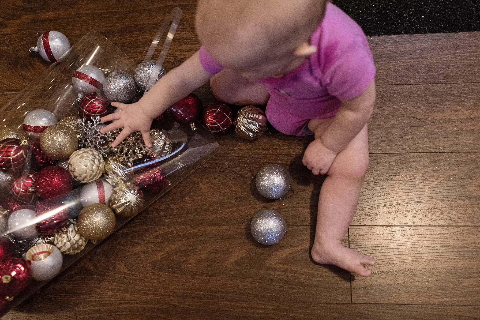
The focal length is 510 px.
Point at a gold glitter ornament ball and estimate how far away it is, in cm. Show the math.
Position in the image: (96, 221)
Endpoints: (79, 232), (113, 211)
Span in the image = √((113 − 79)² + (232 − 211)²) = 40 px
Actual span ≈ 5.9 cm
Depth = focal length × actual span / span in the image = 510 × 5.9 / 40 = 75.2 cm
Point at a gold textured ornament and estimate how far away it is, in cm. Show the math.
Position in the image: (58, 142)
Endpoints: (40, 140), (77, 143)
Span in the image = √((77 − 40)² + (143 − 140)²) = 37 px
Actual span ≈ 5.8 cm
Depth = focal length × actual span / span in the image = 510 × 5.8 / 37 = 79.9 cm
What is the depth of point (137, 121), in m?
0.795
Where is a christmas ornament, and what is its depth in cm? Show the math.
Position in the image: (95, 136)
Endpoints: (82, 119), (108, 154)
Span in the image = √((108 − 82)² + (154 − 119)²) = 44 px
Actual span ≈ 6.9 cm
Depth = focal length × actual span / span in the image = 510 × 6.9 / 44 = 80.0 cm
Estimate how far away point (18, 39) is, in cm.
101.4
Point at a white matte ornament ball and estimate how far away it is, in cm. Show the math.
Position in the image: (52, 46)
Endpoints: (30, 48), (69, 46)
Span in the image = √((69 − 30)² + (48 − 46)²) = 39 px
Actual span ≈ 7.2 cm
Depth = focal length × actual span / span in the image = 510 × 7.2 / 39 = 94.2 cm
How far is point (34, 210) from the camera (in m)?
0.770
